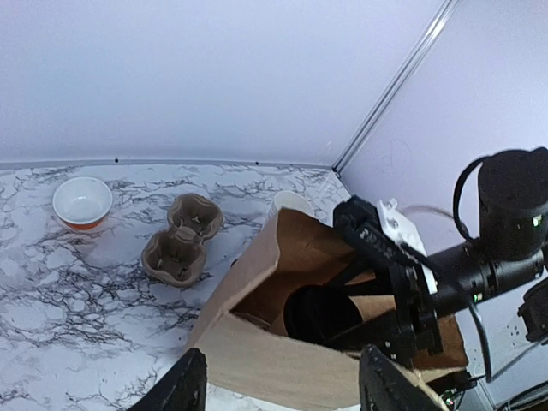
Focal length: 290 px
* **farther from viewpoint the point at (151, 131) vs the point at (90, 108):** The point at (151, 131)
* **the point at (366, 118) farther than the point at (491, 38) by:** 370 millimeters
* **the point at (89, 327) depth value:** 362 millimeters
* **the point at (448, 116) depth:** 717 millimeters
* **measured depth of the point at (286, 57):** 635 millimeters
